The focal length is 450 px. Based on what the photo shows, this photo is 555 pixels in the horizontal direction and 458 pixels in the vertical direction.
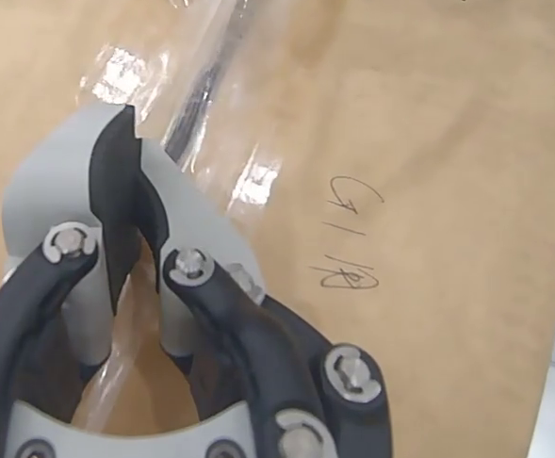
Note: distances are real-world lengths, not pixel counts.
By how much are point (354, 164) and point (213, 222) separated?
6.4 centimetres

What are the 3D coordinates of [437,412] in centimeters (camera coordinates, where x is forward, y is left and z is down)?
(14.2, -4.0, 4.7)

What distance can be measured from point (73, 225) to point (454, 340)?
0.366 ft

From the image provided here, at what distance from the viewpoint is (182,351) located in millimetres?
92

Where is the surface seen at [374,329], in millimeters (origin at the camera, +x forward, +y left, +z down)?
(140, -25, 26)

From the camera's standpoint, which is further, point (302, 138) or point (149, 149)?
point (302, 138)

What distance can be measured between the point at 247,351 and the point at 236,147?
0.076 m

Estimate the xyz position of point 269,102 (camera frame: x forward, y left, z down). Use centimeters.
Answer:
(14.5, 0.2, -4.0)

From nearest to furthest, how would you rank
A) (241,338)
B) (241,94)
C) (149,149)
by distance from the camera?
(241,338), (149,149), (241,94)

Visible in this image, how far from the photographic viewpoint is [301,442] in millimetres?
69

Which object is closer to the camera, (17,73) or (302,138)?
(17,73)

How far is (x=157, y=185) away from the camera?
0.352ft

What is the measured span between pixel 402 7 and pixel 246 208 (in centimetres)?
9.7

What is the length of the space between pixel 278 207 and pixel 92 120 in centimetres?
6.2

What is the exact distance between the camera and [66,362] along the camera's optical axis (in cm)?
8.2

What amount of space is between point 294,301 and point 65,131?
0.077 metres

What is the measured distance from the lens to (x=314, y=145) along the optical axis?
14.7 centimetres

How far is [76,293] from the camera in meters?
0.080

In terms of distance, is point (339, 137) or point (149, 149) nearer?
point (149, 149)

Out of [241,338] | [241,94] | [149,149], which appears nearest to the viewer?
[241,338]

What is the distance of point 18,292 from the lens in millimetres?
71

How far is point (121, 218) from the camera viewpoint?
103 millimetres

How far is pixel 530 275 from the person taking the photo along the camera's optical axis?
6.36 inches
